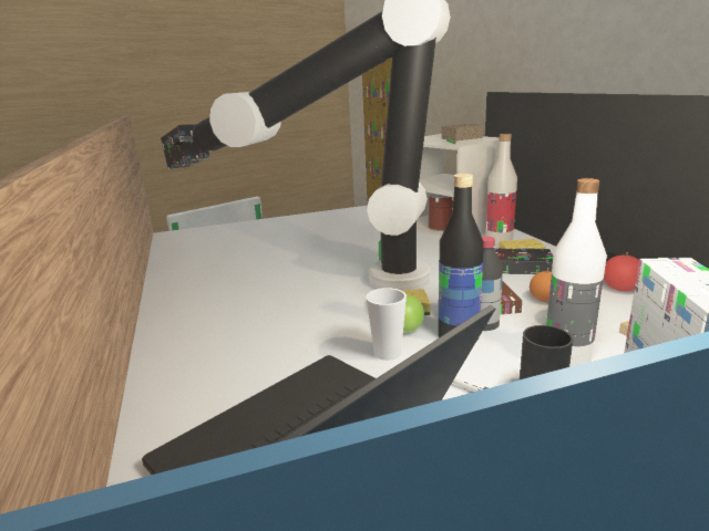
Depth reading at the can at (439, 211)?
1487 millimetres
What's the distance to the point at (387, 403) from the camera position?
507 millimetres
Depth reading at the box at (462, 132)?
1455 millimetres
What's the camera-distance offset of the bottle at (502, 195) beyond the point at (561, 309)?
544 millimetres
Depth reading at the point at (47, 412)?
460 millimetres
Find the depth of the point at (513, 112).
1774 millimetres
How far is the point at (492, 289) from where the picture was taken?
904 millimetres
